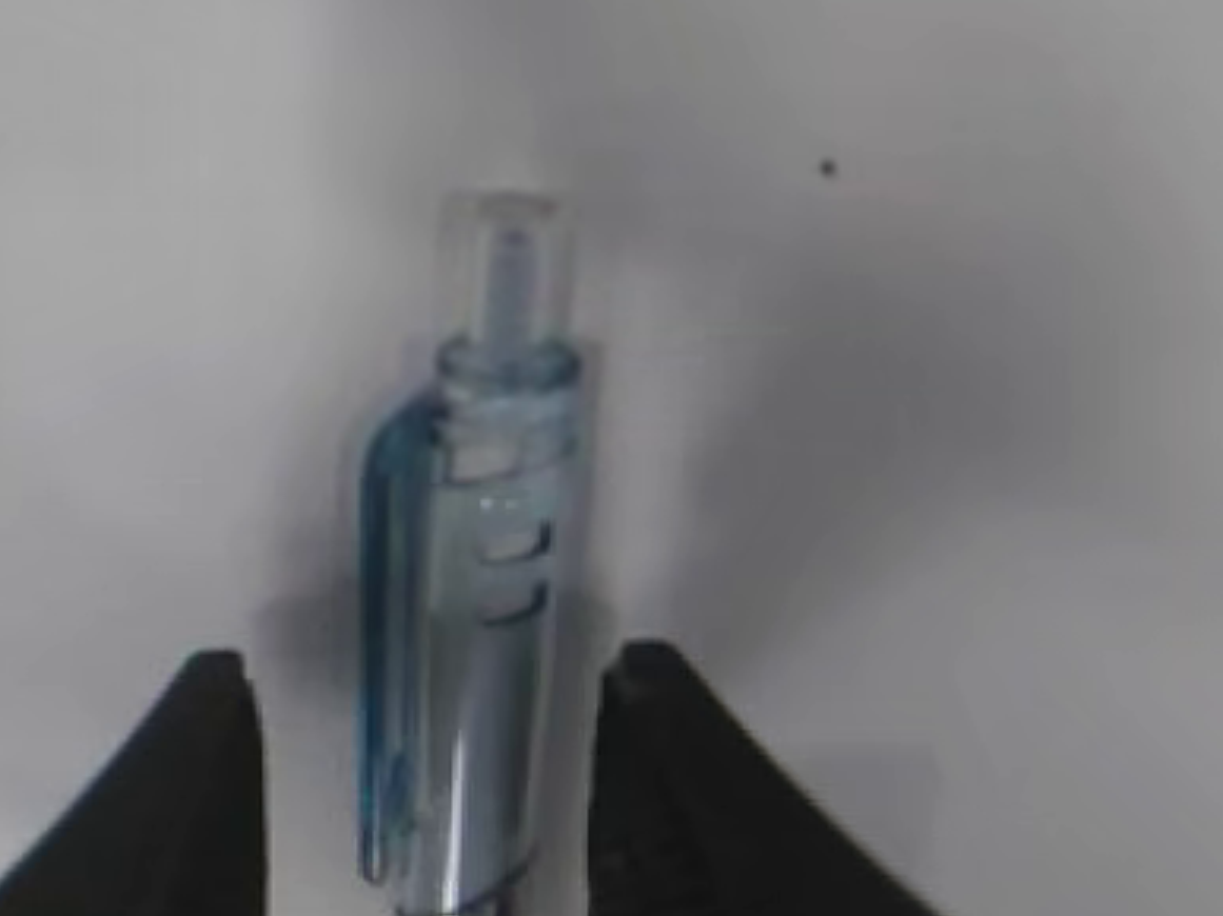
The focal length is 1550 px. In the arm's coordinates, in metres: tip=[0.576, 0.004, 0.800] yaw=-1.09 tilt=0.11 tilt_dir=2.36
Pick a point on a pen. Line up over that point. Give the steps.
Pen: at (485, 614)
Spot straight below the gripper: (418, 691)
Gap right in the image ≈ 0.005 m
Gap up in the image ≈ 0.008 m
Image right, in the arm's axes = (cos(yaw), sin(yaw)) = (cos(-1.09), sin(-1.09)) = (0.462, -0.887)
Image up, in the arm's axes = (-sin(yaw), cos(yaw)) = (0.887, 0.462)
Move = gap right * image right + gap up * image up = 0.005 * (0.462, -0.887) + 0.008 * (0.887, 0.462) = (0.009, -0.001) m
Target = tip + move = (0.576, 0.004) + (0.009, -0.001) = (0.585, 0.003) m
Length of the move = sqrt(0.009^2 + (-0.001)^2) = 0.009 m
Already lined up (within 0.02 m)? 0.009 < 0.02, so yes
